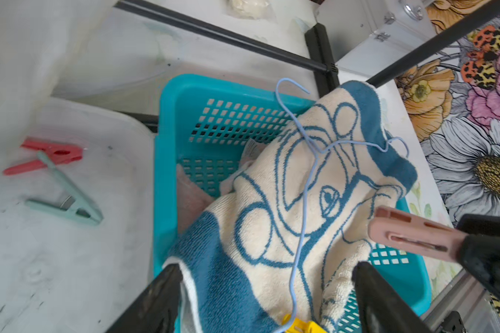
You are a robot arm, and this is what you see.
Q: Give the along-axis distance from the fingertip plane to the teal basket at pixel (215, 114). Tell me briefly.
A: Roughly 19.9cm.
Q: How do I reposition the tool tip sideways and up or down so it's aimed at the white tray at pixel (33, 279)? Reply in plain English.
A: 19.7cm to the left and 10.3cm down in the gripper's own frame.
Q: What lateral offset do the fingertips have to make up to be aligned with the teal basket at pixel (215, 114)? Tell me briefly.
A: 6.2cm to the left, approximately.
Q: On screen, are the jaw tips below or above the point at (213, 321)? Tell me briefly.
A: In the photo, the jaw tips are above the point at (213, 321).
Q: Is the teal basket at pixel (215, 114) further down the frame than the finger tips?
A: No.
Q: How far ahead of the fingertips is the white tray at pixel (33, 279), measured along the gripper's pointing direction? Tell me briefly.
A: 7.2cm in the pointing direction.
